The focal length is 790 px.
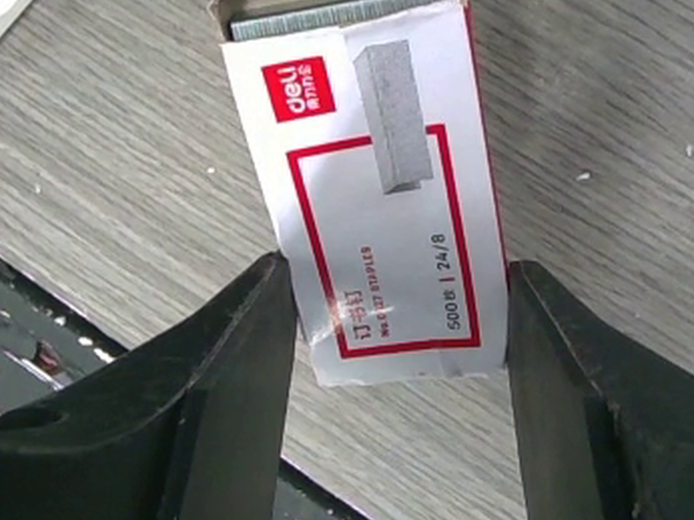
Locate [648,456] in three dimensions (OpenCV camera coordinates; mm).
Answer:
(24, 16, 62)

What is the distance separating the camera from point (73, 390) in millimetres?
90

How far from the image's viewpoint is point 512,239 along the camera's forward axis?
0.18 meters

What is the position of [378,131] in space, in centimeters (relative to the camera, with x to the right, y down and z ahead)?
(0.5, -2.1, 12.8)

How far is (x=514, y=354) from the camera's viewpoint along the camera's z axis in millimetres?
137

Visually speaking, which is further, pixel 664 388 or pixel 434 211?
pixel 434 211

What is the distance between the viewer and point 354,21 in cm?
12.0

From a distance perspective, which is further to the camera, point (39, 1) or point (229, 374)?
point (39, 1)

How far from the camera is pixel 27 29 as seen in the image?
21.0 centimetres

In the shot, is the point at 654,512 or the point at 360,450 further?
the point at 360,450

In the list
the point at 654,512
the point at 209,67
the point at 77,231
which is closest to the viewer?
the point at 654,512

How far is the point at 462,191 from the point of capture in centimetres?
13.1

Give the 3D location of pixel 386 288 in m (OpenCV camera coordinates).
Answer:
(0.007, 0.005, 0.143)

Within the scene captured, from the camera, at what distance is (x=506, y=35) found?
172 millimetres

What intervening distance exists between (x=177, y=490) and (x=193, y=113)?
0.14m

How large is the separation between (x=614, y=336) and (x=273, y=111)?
0.06 metres

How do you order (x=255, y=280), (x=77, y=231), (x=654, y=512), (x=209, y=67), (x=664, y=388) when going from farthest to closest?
(x=77, y=231)
(x=209, y=67)
(x=255, y=280)
(x=664, y=388)
(x=654, y=512)

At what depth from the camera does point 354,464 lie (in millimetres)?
212

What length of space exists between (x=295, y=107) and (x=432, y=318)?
0.149 feet

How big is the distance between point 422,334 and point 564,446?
52 mm

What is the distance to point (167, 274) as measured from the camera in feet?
0.71

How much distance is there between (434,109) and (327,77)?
0.70 inches

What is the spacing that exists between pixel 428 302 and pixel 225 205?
0.263 ft
